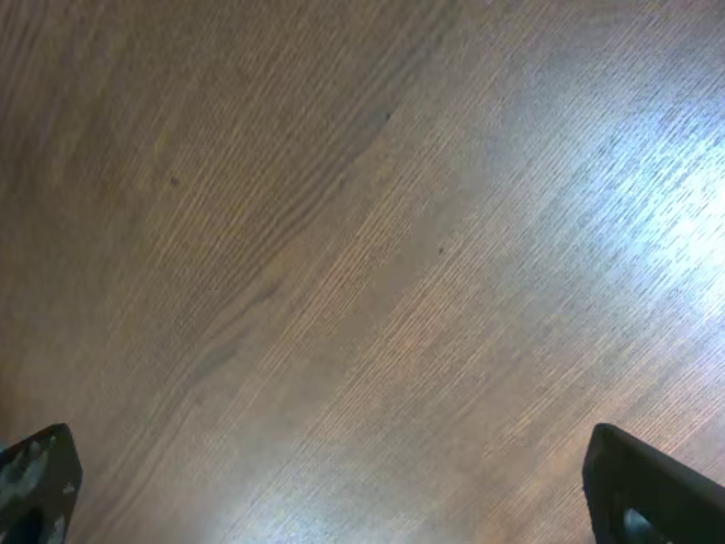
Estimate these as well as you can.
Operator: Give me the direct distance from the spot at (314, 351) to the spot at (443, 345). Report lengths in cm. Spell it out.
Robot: Eight centimetres.
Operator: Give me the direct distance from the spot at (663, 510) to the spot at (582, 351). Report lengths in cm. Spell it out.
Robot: Twenty-six centimetres.
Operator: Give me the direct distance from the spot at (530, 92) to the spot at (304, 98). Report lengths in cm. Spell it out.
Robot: Twelve centimetres.
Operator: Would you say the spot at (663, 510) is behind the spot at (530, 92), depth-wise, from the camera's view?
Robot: No.
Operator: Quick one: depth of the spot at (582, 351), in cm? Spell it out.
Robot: Thirty-one centimetres.
